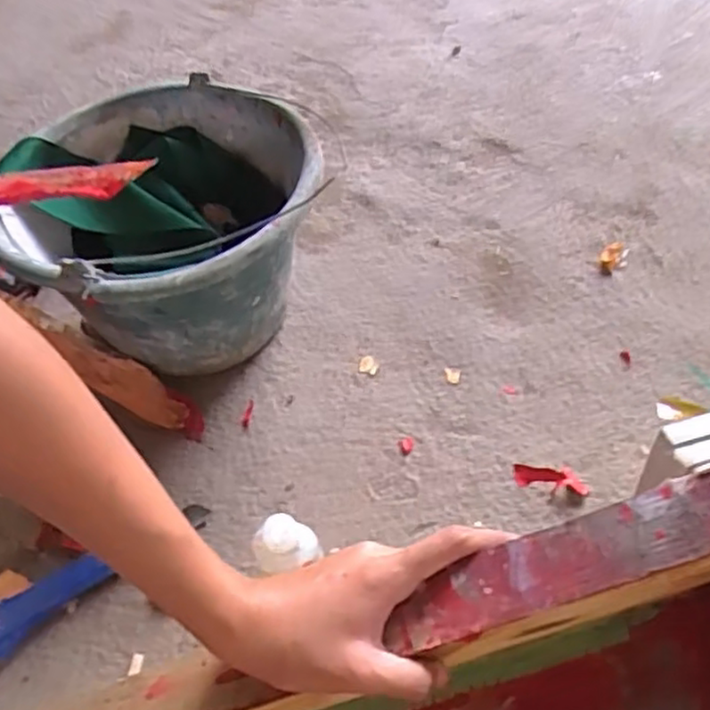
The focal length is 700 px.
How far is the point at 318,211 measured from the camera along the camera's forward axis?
28.09 inches

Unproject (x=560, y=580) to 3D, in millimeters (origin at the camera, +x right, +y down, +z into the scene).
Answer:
(92, 101, 317)

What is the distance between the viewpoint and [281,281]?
1.849ft

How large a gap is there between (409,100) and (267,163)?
0.30 meters

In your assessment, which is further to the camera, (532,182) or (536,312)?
(532,182)

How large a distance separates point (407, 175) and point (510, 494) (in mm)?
377

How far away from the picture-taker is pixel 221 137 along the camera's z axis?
612 millimetres

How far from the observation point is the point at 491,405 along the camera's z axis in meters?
0.55

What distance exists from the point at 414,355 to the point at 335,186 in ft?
0.78

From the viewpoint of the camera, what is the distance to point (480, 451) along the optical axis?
1.733ft

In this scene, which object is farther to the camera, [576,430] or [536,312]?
[536,312]

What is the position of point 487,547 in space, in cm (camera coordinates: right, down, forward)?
(6.4, 9.2, 33.9)

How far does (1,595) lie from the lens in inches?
19.26

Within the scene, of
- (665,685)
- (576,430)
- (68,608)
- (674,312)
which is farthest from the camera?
(674,312)

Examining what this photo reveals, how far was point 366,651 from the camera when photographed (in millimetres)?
322

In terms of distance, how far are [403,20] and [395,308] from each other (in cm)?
55.4

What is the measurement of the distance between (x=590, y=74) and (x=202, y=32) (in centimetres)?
53.5

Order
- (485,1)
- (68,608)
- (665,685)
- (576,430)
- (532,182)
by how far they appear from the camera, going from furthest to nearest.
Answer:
(485,1)
(532,182)
(576,430)
(68,608)
(665,685)

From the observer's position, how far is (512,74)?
33.04 inches

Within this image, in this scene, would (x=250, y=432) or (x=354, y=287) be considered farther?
(x=354, y=287)

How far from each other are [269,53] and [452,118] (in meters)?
0.29

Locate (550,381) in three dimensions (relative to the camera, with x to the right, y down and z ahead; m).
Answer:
(0.155, 0.021, 0.559)

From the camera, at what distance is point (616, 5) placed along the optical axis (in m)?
0.94
